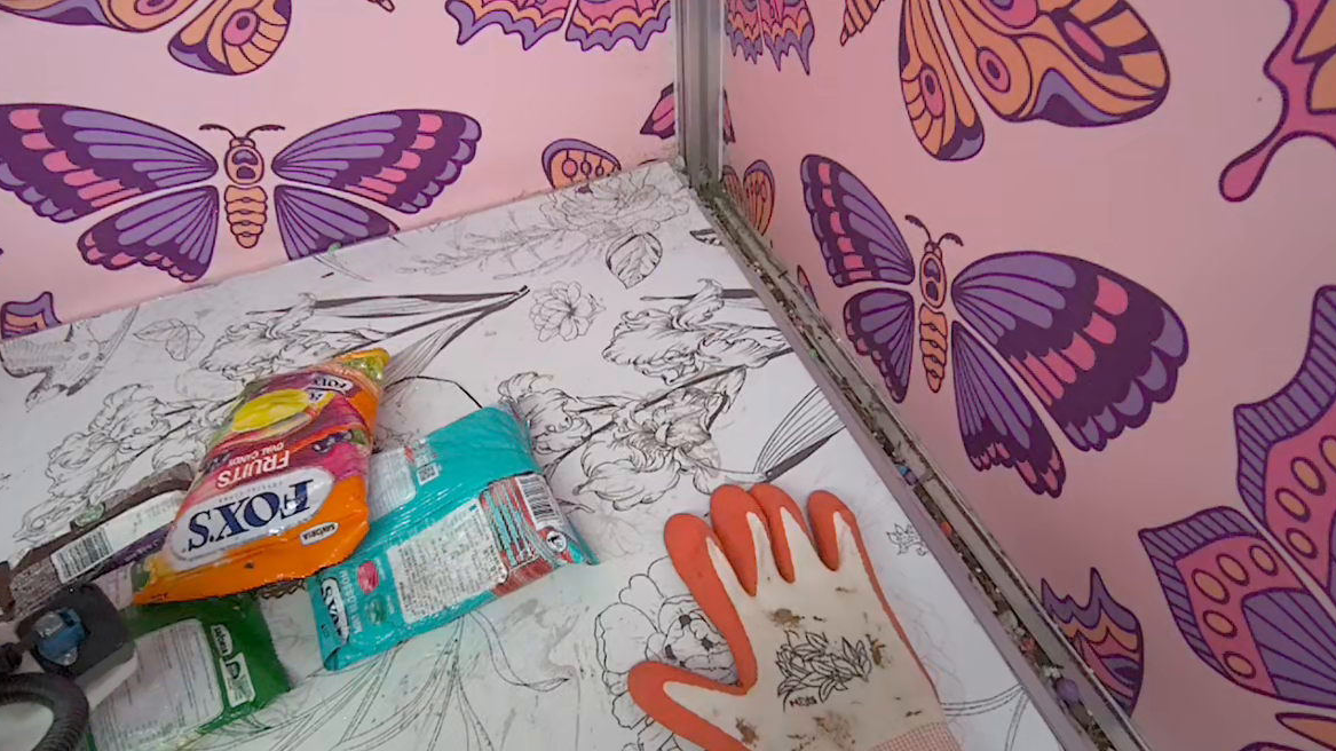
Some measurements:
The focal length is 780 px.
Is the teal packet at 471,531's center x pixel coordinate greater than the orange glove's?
no
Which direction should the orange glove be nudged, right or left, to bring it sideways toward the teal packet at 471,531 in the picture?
left
